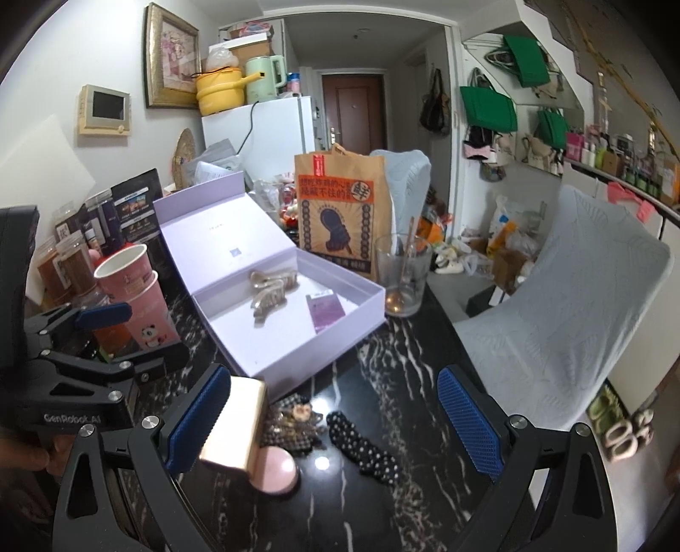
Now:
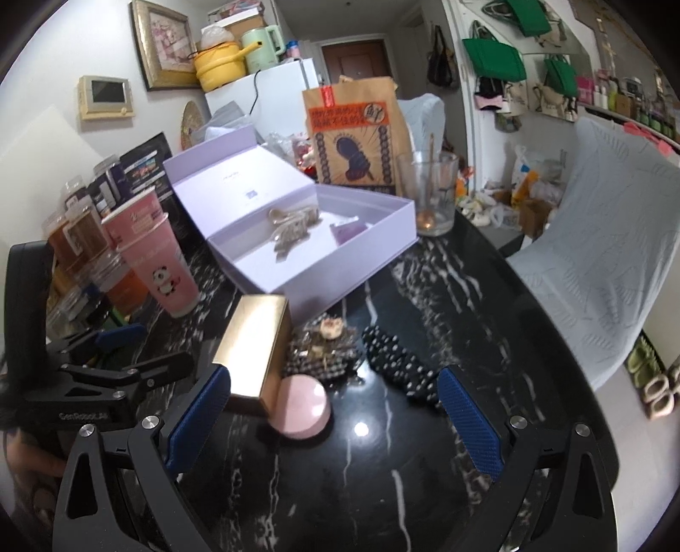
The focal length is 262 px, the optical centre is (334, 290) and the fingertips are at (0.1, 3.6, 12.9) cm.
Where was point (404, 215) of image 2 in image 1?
[375, 302]
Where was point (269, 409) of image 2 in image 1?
[251, 473]
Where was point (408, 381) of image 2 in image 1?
[360, 460]
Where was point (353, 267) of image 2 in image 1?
[324, 350]
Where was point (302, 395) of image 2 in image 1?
[276, 463]
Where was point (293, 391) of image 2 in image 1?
[269, 459]
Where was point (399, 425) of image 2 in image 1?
[351, 490]
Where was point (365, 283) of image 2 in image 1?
[333, 363]
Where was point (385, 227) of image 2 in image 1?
[357, 316]
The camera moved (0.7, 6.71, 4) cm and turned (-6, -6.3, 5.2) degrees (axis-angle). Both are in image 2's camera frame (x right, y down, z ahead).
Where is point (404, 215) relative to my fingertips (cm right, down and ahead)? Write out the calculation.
Same point in image 1: (375, 302)
Lens distortion: too large to triangulate
Depth by eye: about 31.2 cm
Right of the camera: about 8.7 cm
Down from the camera: about -9.4 cm
Offset = (right, down, depth) - fingertips = (8.7, -9.4, 31.2) - (0.1, 3.6, 12.9) = (8.6, -13.0, 18.3) cm
Between the fingers? no
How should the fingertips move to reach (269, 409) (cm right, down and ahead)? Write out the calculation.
Same point in image 1: (251, 473)
Lens distortion: too large to triangulate
Depth by eye: about 16.5 cm
Right of the camera: about -4.5 cm
Down from the camera: about 8.3 cm
Offset = (right, down, depth) - fingertips = (-4.5, 8.3, 16.5) - (0.1, 3.6, 12.9) = (-4.6, 4.7, 3.6) cm
Between the fingers? no
